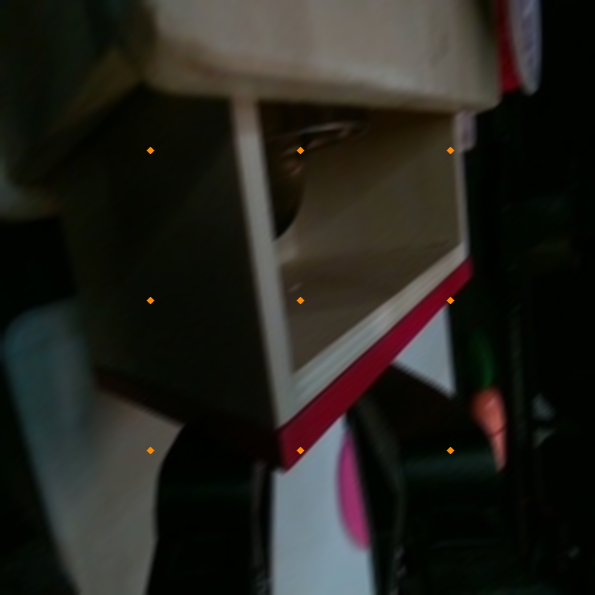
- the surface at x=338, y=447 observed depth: 19.1cm
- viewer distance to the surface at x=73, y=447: 10.2cm
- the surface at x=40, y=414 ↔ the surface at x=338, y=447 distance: 13.5cm
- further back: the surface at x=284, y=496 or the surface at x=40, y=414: The surface at x=284, y=496
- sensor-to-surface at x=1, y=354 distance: 9.2cm
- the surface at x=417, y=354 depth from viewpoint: 26.2cm
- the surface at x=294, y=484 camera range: 16.6cm
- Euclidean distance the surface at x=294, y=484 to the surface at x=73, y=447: 9.5cm
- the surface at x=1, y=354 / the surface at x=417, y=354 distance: 23.6cm
